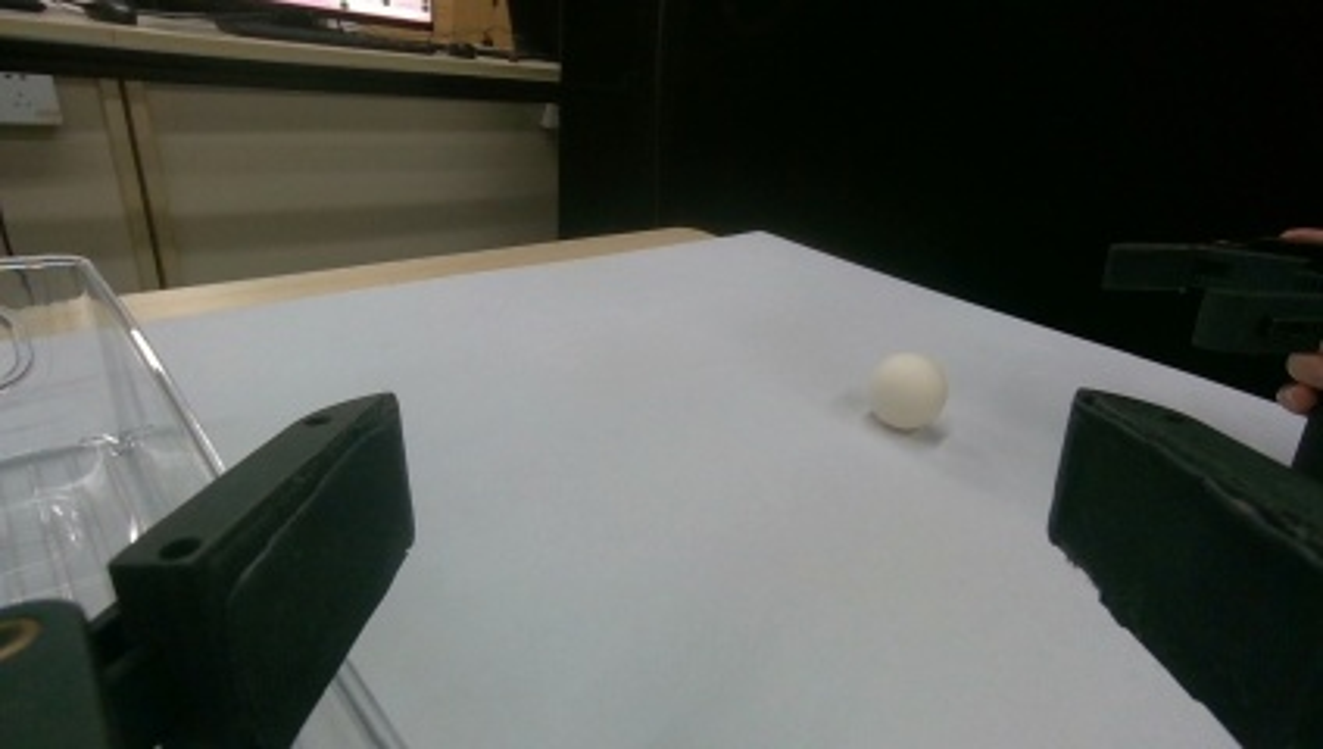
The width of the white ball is 0.04 meters.
